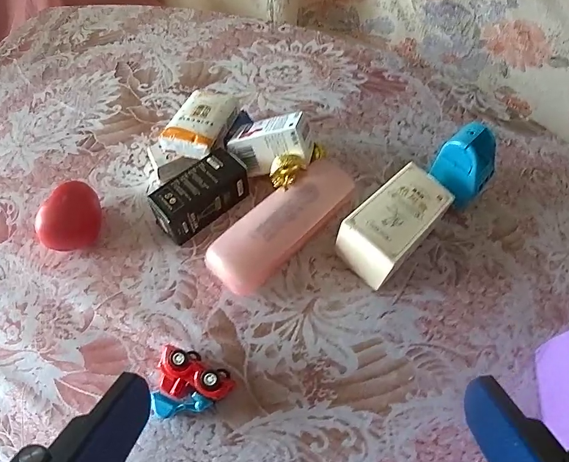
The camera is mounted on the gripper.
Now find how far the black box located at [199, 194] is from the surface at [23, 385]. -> 235 mm.
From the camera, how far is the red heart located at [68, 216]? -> 299 mm.
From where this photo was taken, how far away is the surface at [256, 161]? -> 338 mm.
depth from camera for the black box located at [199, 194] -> 309 mm.
